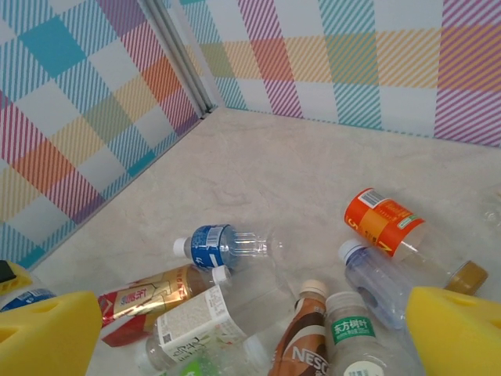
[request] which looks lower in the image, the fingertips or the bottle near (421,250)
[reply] the fingertips
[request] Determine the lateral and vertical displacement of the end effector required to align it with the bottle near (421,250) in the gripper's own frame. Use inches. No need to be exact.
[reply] 8 inches right / 6 inches down
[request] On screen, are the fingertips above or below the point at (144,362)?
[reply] above
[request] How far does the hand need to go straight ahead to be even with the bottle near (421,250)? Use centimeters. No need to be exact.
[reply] 23 centimeters
